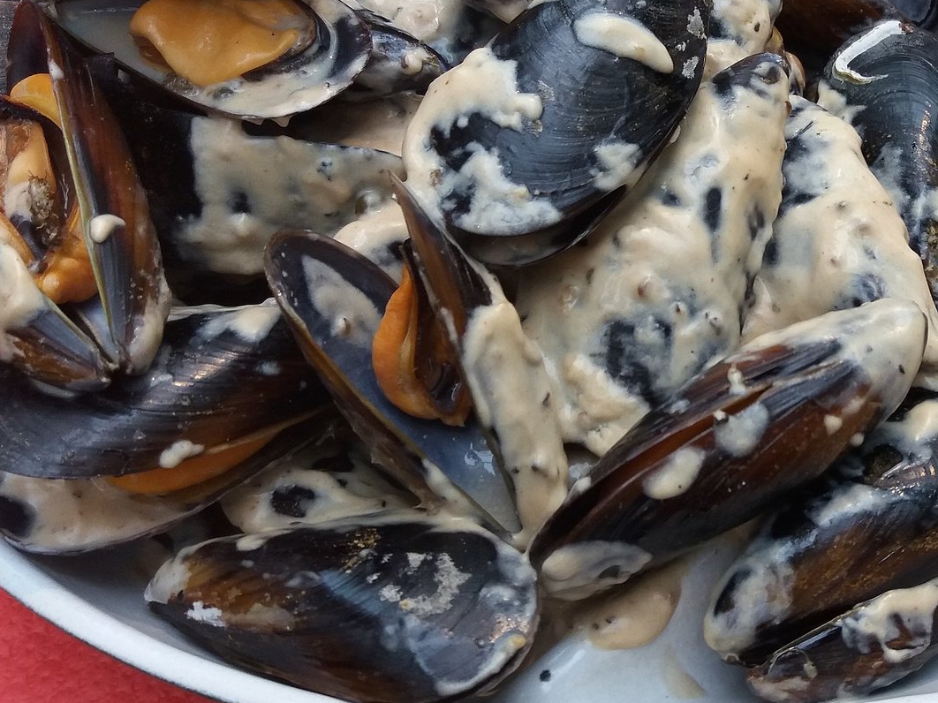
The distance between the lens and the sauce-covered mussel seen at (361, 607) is 228 millimetres.
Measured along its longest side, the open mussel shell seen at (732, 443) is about 68 millimetres.
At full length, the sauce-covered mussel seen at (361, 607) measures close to 57 millimetres.
